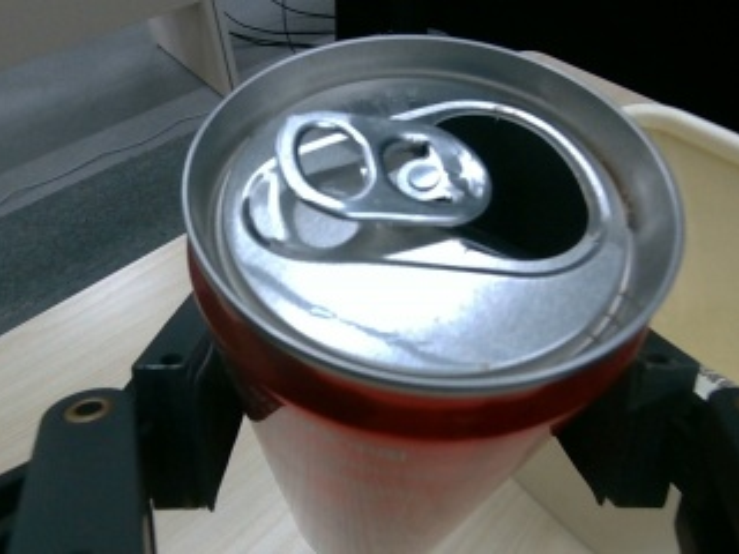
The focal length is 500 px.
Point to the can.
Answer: column 433, row 301
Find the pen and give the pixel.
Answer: not in this picture
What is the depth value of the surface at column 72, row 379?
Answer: 32.7 centimetres
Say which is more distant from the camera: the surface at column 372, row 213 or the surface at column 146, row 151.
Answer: the surface at column 146, row 151
